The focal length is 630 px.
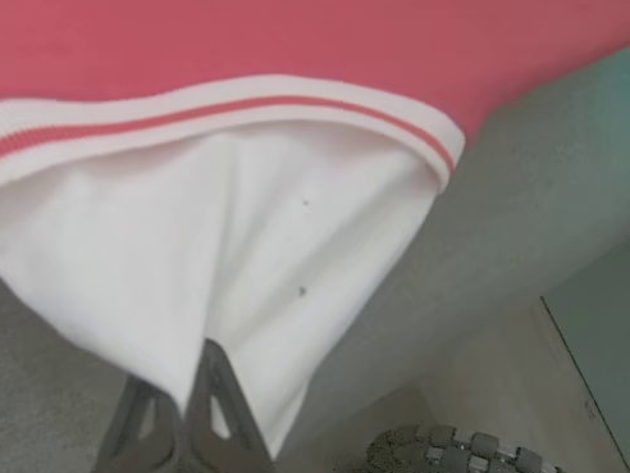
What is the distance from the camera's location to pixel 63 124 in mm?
109

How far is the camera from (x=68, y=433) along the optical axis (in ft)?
0.51

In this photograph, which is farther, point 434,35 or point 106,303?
point 434,35

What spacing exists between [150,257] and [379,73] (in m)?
0.10

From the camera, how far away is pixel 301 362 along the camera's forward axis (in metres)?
0.12

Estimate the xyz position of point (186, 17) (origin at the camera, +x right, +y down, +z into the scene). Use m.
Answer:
(-0.032, -0.055, 0.159)

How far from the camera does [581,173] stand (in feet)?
1.22

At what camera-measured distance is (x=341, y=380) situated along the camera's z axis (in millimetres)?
234

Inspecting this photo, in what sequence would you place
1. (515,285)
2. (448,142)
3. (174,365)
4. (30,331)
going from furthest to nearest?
(515,285), (448,142), (30,331), (174,365)

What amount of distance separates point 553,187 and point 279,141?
0.792 ft

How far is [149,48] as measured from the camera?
0.14m

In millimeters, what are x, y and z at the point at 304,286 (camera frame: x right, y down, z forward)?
(-2, 10, 132)

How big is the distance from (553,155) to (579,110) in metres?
0.04

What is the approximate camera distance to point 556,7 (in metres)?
0.28

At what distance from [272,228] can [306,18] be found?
0.264 feet

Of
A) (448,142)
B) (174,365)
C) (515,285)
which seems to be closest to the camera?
(174,365)

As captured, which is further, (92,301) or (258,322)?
(258,322)

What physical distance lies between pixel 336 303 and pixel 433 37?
0.11m

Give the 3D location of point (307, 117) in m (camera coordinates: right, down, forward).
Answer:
(-0.002, -0.026, 0.146)

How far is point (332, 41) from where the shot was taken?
183 millimetres

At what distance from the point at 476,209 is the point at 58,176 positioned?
22.1 centimetres

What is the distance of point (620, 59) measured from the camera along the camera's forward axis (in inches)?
16.85

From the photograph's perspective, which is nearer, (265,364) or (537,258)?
(265,364)
